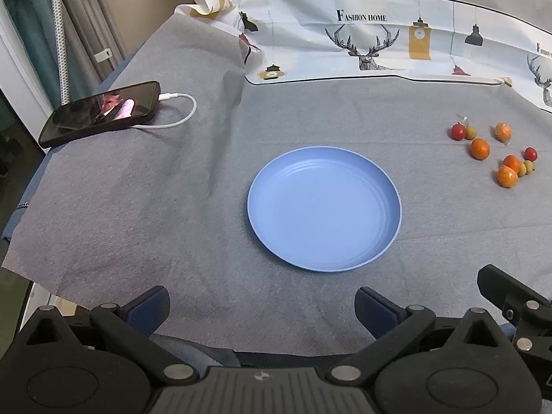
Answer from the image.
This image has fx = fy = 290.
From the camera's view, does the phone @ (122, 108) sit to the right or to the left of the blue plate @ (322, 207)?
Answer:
Left
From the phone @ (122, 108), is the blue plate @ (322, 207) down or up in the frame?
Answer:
Down
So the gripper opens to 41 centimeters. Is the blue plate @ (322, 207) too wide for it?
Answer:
No
